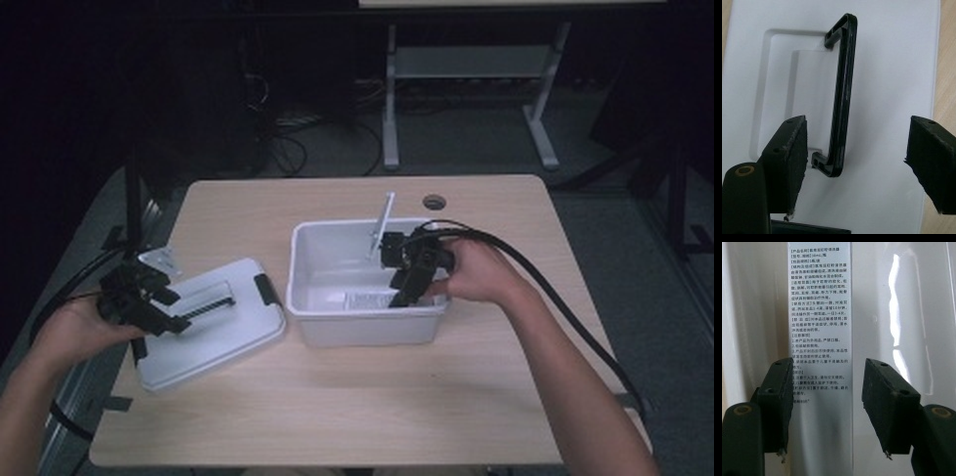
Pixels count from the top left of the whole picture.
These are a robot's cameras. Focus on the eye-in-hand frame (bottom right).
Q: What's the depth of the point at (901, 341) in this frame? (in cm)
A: 21.6 centimetres
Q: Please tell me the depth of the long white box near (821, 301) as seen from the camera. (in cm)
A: 9.1 centimetres
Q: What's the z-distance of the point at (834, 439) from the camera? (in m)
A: 0.091 metres
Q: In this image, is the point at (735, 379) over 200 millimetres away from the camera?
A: No
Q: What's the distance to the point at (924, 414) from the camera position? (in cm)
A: 7.0 centimetres
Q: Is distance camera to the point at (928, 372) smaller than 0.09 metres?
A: No
